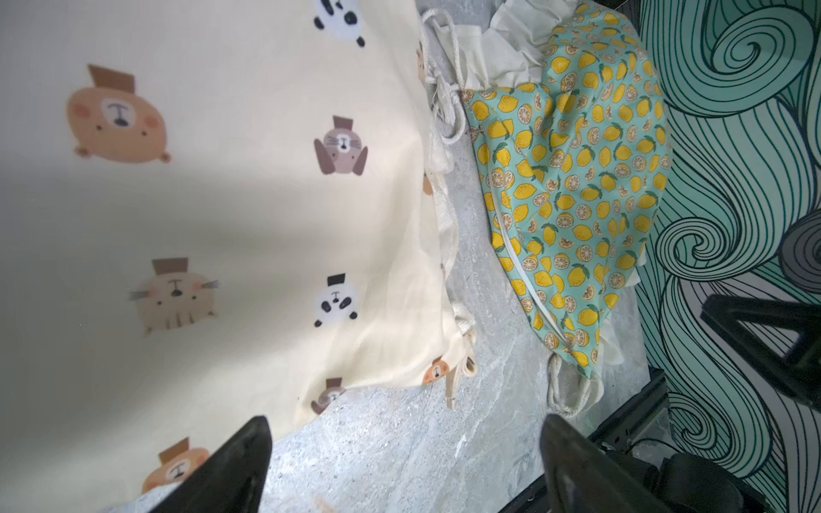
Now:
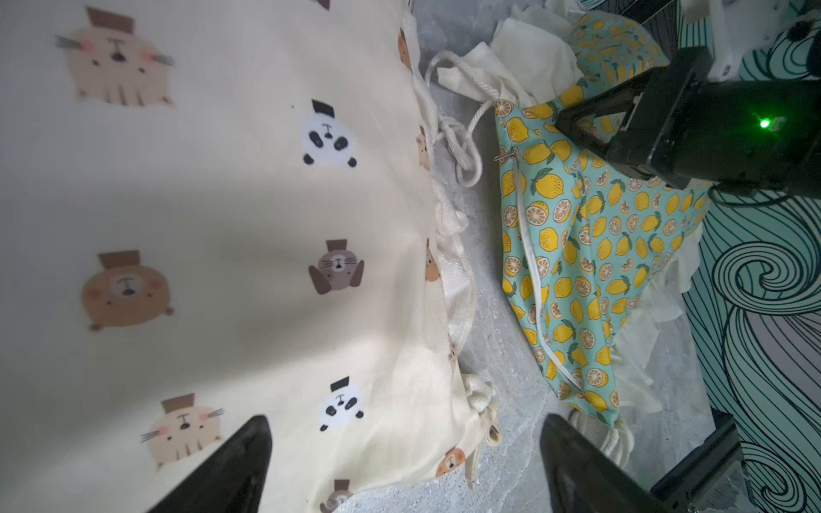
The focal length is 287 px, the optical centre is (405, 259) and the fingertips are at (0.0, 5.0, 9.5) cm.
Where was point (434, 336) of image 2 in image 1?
[429, 242]
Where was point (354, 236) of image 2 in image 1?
[360, 118]
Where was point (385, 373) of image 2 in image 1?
[381, 274]
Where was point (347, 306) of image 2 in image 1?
[349, 194]
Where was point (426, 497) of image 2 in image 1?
[407, 420]
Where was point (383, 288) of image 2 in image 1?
[384, 184]
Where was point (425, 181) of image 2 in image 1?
[422, 95]
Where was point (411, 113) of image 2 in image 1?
[412, 24]
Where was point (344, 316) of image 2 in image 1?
[345, 205]
